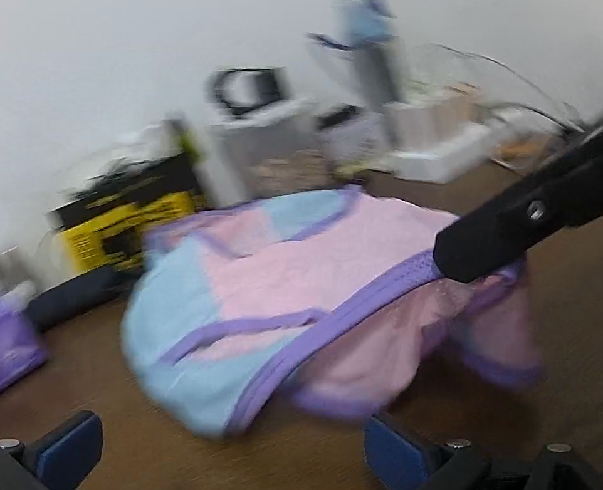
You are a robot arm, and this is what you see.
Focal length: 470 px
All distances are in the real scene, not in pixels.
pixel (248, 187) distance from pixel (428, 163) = 243 millimeters
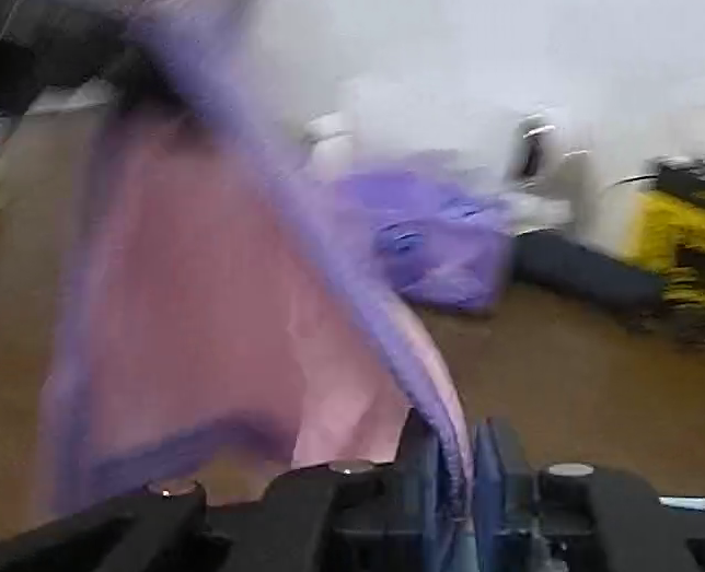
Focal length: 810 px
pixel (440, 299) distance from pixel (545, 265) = 111 millimeters
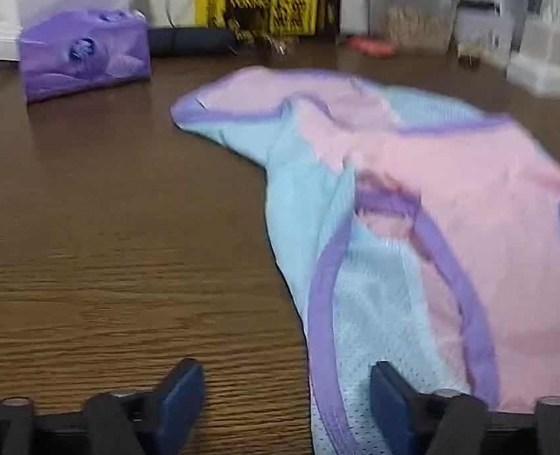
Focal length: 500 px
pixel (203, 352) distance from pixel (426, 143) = 235 millimeters
